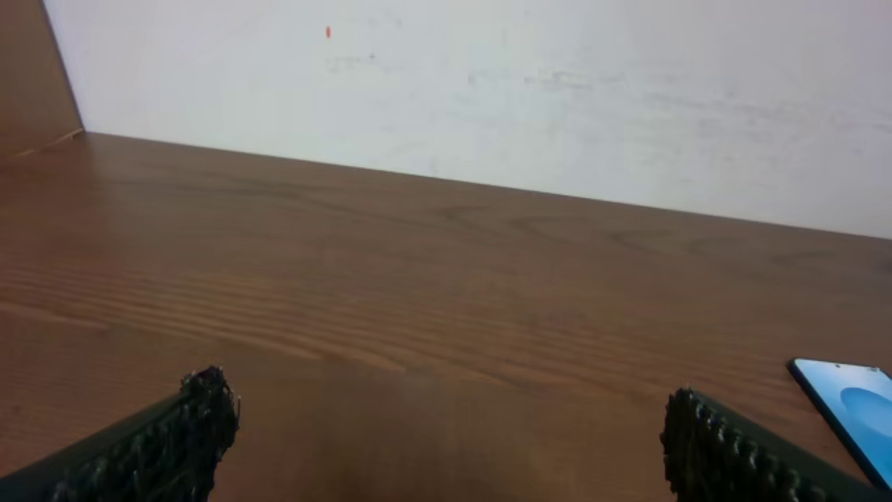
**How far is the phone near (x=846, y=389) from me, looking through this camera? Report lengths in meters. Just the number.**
0.34

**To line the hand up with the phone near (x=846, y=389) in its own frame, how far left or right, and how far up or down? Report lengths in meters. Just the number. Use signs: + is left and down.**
-0.30, 0.17

